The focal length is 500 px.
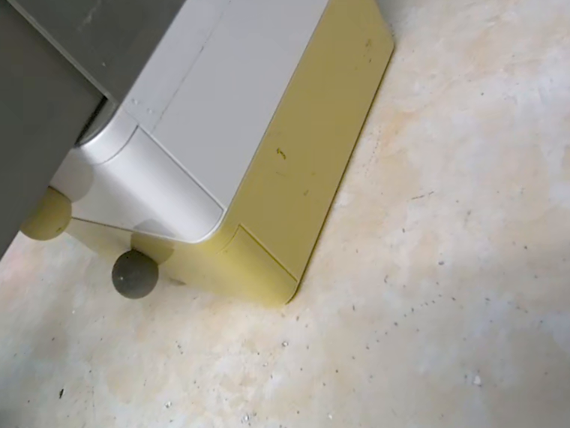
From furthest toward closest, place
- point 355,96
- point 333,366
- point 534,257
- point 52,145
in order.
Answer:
point 355,96
point 333,366
point 534,257
point 52,145

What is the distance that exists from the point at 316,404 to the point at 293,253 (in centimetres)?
7.4

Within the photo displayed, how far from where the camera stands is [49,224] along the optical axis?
0.262 m

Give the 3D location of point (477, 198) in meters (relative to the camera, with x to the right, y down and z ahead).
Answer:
(0.098, -0.008, 0.264)

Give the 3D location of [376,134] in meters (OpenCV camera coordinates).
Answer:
(0.058, -0.047, 0.323)

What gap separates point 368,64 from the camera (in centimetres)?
32.6

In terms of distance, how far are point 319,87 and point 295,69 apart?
0.90 inches

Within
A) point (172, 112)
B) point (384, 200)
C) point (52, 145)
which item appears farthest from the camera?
point (384, 200)

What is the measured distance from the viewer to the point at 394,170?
0.301 meters

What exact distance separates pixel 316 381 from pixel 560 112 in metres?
0.178

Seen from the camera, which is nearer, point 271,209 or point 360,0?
point 271,209

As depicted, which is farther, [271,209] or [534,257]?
[271,209]

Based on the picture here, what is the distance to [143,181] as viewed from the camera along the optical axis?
0.689 feet

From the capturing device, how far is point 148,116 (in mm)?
202

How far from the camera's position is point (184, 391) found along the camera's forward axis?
29.7cm

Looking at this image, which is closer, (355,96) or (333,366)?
(333,366)

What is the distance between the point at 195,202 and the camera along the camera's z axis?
227 mm

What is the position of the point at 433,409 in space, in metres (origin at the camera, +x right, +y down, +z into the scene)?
(0.064, 0.078, 0.222)

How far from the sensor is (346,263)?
28.5 cm

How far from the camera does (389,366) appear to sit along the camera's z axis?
24.1cm

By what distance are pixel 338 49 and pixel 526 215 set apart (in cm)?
13.4

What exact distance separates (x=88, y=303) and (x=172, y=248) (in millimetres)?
164

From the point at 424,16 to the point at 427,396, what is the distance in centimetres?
24.6
